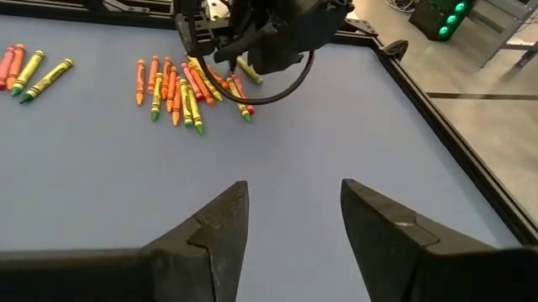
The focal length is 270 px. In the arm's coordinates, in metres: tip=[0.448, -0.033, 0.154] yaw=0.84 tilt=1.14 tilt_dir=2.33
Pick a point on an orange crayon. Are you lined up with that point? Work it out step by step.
Orange crayon: at (154, 68)
Spot straight below the gripper: below the image
Offset right in the image ≈ -0.151 m
Offset up in the image ≈ 0.284 m
Image right, in the arm's axes = (cos(yaw), sin(yaw)) = (cos(0.84), sin(0.84)) = (0.667, 0.745)
Image up, in the arm's axes = (-sin(yaw), cos(yaw)) = (-0.745, 0.667)
Move = offset right · image right + offset up · image up = -0.151 · (0.667, 0.745) + 0.284 · (-0.745, 0.667) = (-0.312, 0.077) m
Goal = tip + move = (0.448, -0.033) + (-0.312, 0.077) = (0.136, 0.044) m
Distance to move = √((-0.312)² + 0.077²) = 0.321 m
Lined up (within 0.02 m)? 0.321 ≥ 0.02, so no
